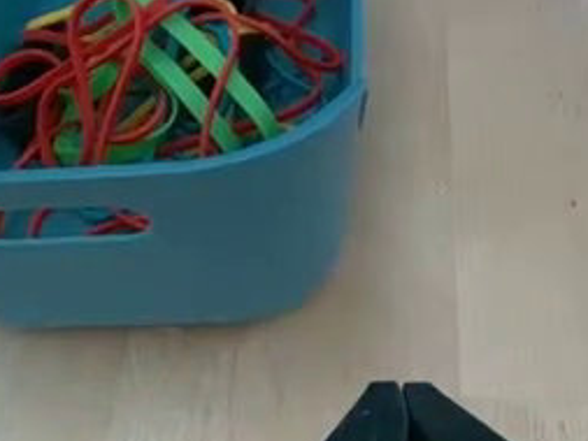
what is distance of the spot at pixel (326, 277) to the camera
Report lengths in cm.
About 21.4 cm.

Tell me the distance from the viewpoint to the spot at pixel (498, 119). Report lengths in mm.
Approximately 255 mm.

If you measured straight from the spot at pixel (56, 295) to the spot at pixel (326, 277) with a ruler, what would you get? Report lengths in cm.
I get 7.3 cm.

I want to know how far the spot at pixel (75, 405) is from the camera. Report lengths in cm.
About 20.6 cm from the camera.

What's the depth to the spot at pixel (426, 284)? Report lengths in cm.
I'd estimate 21.7 cm.

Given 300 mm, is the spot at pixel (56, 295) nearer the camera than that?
Yes

